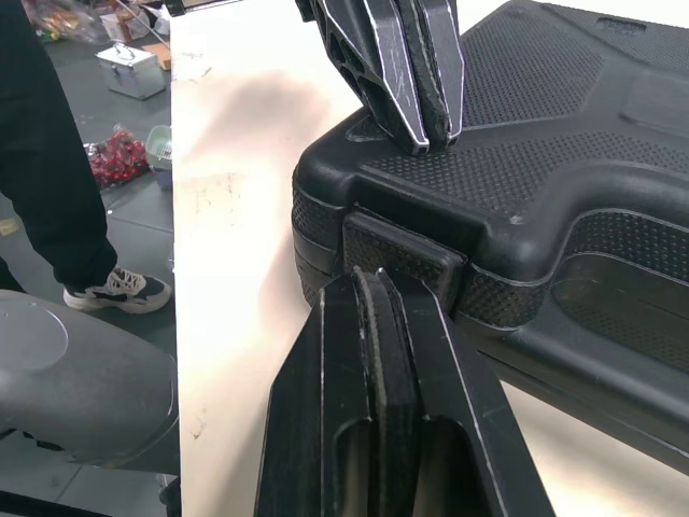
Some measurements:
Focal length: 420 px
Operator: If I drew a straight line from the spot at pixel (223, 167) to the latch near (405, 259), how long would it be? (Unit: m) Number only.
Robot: 0.152
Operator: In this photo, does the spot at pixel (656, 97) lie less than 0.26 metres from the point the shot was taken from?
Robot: Yes
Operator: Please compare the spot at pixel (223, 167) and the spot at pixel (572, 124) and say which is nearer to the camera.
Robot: spot at pixel (572, 124)
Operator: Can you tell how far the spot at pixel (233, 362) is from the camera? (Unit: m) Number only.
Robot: 0.134
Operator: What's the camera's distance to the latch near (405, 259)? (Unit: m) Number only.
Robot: 0.099
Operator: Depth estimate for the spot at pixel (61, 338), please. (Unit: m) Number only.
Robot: 0.258
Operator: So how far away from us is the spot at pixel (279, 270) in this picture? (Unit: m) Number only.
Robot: 0.164
